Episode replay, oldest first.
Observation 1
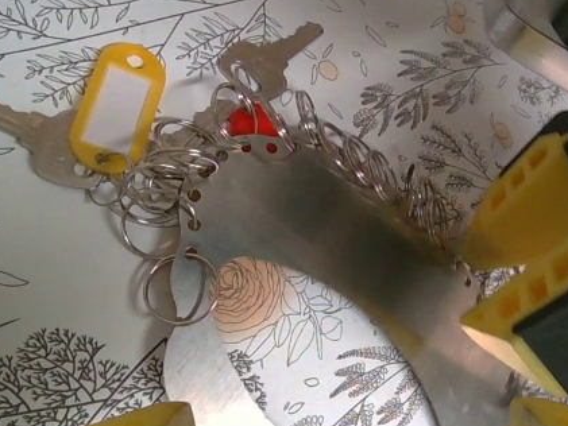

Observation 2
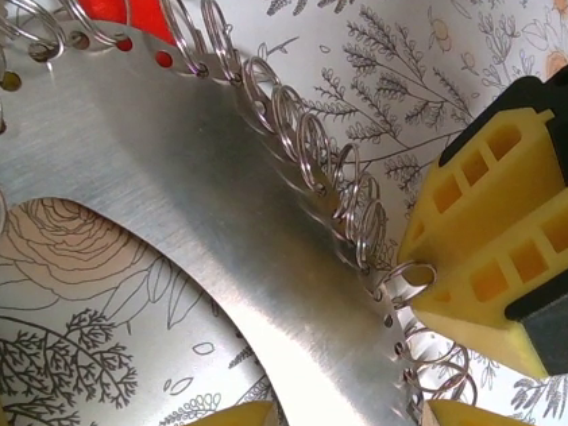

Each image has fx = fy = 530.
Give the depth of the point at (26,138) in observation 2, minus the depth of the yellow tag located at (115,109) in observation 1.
-61mm.
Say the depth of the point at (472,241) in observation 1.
Approx. 210mm.
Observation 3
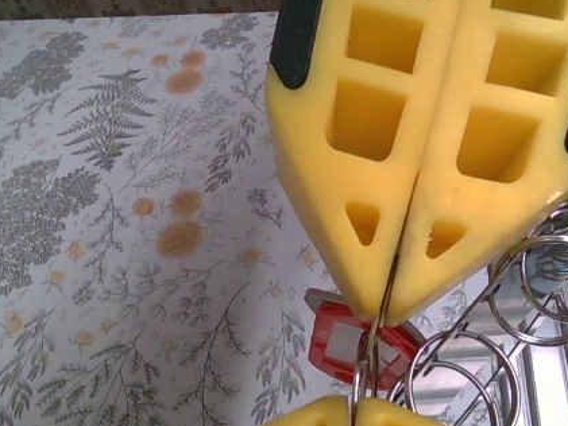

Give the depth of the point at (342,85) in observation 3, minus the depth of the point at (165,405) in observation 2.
-48mm.
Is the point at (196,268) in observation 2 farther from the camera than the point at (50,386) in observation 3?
No.
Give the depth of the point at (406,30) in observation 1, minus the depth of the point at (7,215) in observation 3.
-263mm.
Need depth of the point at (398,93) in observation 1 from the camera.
Approx. 236mm.
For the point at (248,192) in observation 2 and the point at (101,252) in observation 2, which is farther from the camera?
The point at (248,192) in observation 2.
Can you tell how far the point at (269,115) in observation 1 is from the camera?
Approx. 204mm.
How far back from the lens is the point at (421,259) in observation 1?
Approx. 215mm.
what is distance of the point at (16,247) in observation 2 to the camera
Approx. 115mm.
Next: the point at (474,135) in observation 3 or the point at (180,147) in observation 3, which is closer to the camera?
The point at (474,135) in observation 3.
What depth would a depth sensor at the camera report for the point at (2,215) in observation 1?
Approx. 160mm.
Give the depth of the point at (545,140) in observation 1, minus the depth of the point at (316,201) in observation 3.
111mm.
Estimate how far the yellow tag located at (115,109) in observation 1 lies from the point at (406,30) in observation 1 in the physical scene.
Approx. 143mm.
